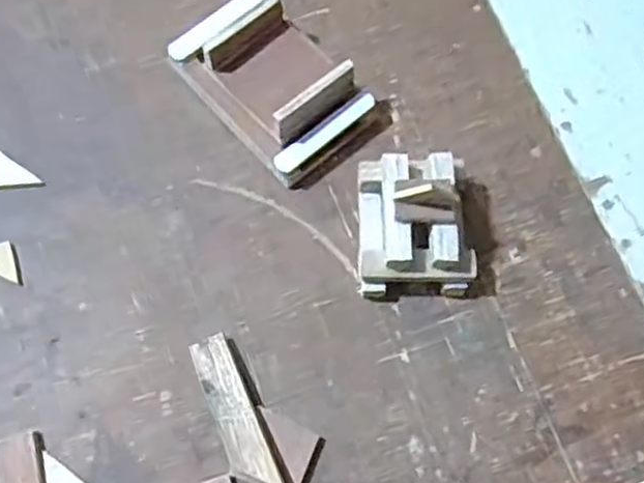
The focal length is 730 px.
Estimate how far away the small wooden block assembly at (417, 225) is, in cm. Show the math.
Edges: (444, 151), (444, 296)
Actual size ≈ 10.5 cm
Size in pixels = 296 - 151 = 145 px
Distance = focal length * actual size / size in pixels = 730 * 10.5 / 145 = 52.9 cm
